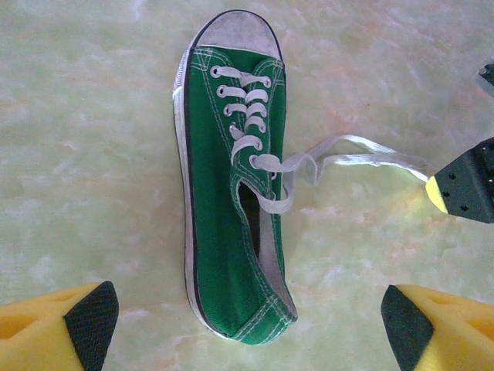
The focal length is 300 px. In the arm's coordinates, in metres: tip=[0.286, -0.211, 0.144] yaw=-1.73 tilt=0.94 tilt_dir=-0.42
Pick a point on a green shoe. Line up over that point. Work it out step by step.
Green shoe: pixel (230, 83)
Where the gripper would land: (195, 292)
Error right in the picture ≈ 0.011 m
Error up in the picture ≈ 0.150 m
Picture right, in the arm's axes = (cos(yaw), sin(yaw)) = (cos(-1.73), sin(-1.73)) = (-0.159, -0.987)
Picture up, in the arm's axes = (-sin(yaw), cos(yaw)) = (0.987, -0.159)
Move = error right · picture right + error up · picture up = 0.011 · (-0.159, -0.987) + 0.150 · (0.987, -0.159) = (0.146, -0.035) m
Goal = tip + move = (0.286, -0.211) + (0.146, -0.035) = (0.432, -0.246) m
Distance to move = √(0.146² + (-0.035)²) = 0.150 m
Already lined up (within 0.02 m)? 0.150 ≥ 0.02, so no
